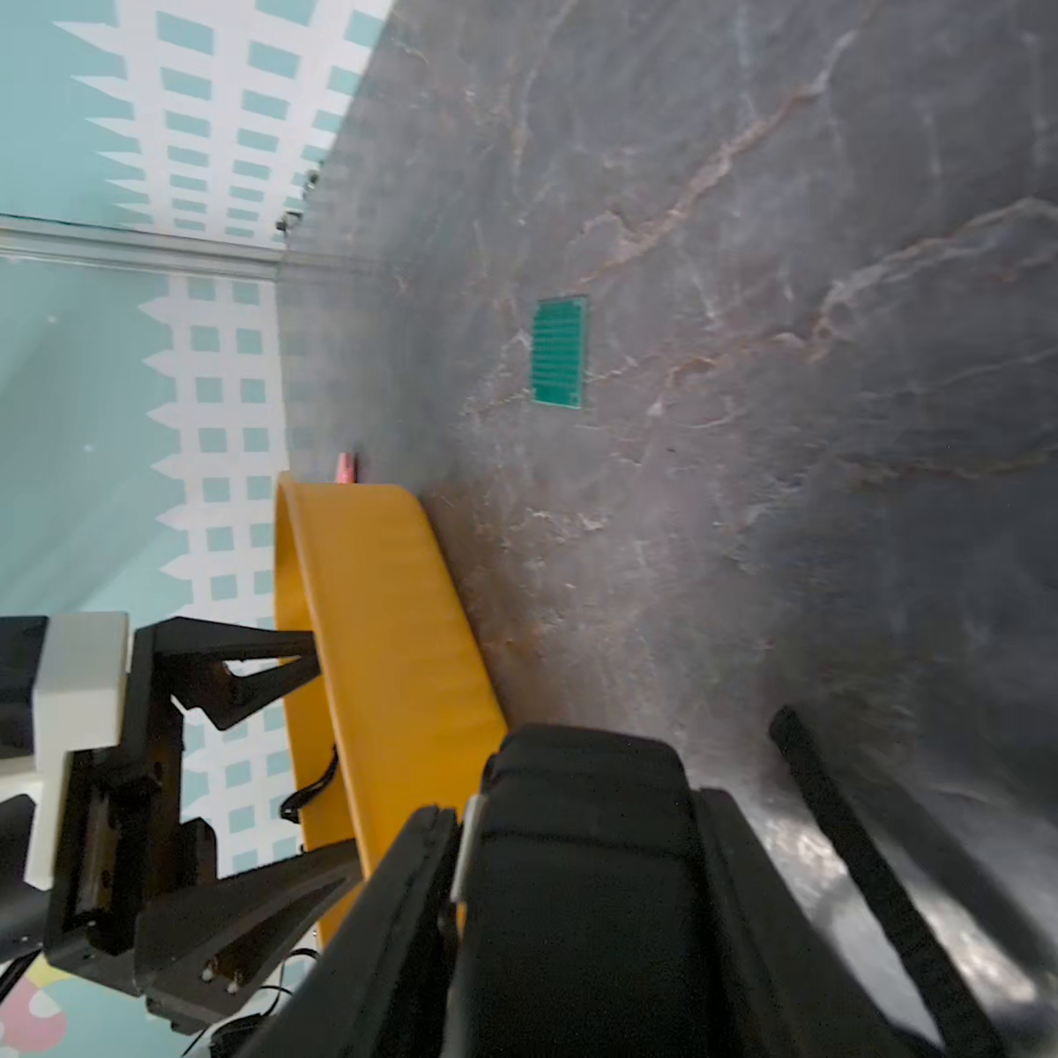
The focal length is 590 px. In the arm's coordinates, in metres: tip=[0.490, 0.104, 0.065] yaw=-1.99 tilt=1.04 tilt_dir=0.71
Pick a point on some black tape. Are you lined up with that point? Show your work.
Black tape: pixel (584, 870)
Where the gripper would land if lowered straight down: (784, 760)
Gap right in the picture ~ 0.019 m (measured parallel to the ground, though from here the point appears left of the landing spot)
Gap up in the picture ~ 0.012 m (measured parallel to the ground, though from here the point appears below the landing spot)
Picture right, in the arm's axes = (cos(yaw), sin(yaw)) = (cos(-1.99), sin(-1.99)) = (-0.407, -0.913)
Picture up, in the arm's axes = (-sin(yaw), cos(yaw)) = (0.913, -0.407)
Move = gap right * picture right + gap up * picture up = 0.019 * (-0.407, -0.913) + 0.012 * (0.913, -0.407) = (0.003, -0.022) m
Target = tip + move = (0.490, 0.104) + (0.003, -0.022) = (0.493, 0.082) m
Distance to move = sqrt(0.003**2 + (-0.022)**2) = 0.022 m
Lined up (within 0.02 m)? 0.022 >= 0.02, so no
